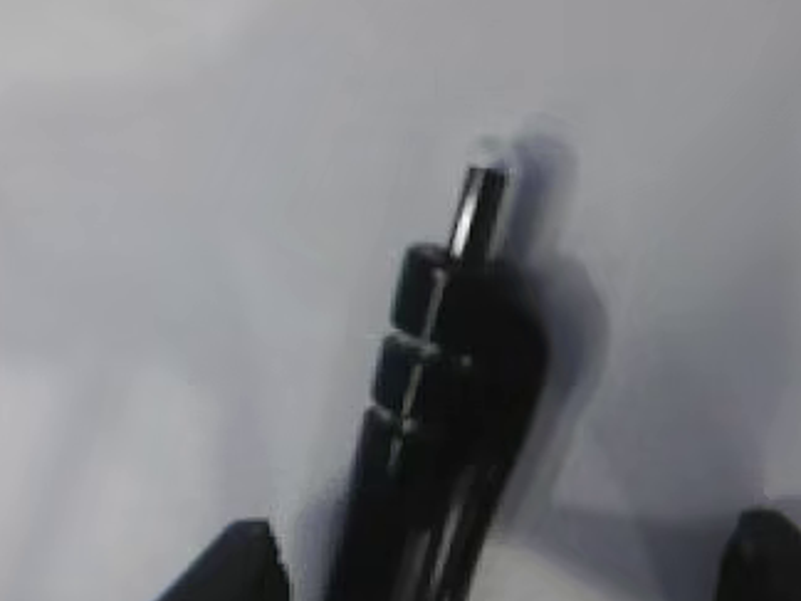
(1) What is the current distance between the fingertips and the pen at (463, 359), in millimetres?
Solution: Around 21mm
